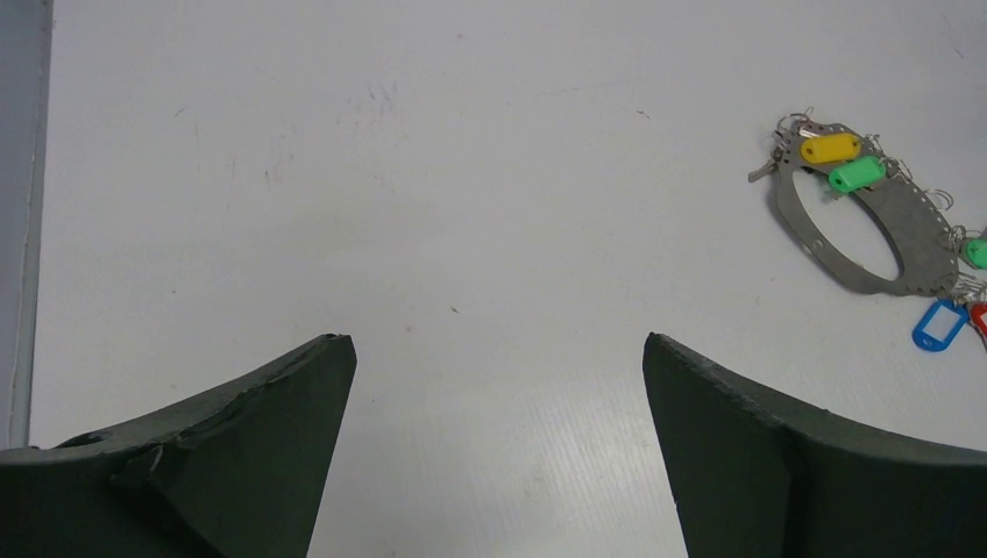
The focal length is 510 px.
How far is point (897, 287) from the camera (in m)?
0.373
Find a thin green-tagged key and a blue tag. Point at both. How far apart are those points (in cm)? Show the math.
Thin green-tagged key: pixel (861, 171), depth ≈ 39.6 cm
Blue tag: pixel (948, 316), depth ≈ 36.6 cm
Gap in the image plane ≈ 12.1 cm
Depth gap = 39.6 − 36.6 = 3.0 cm
Distance = √(gap in the image plane² + depth gap²) = √(12.1² + 3.0²) = 12.5 cm
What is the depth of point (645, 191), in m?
0.402
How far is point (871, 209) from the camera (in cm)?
39.4
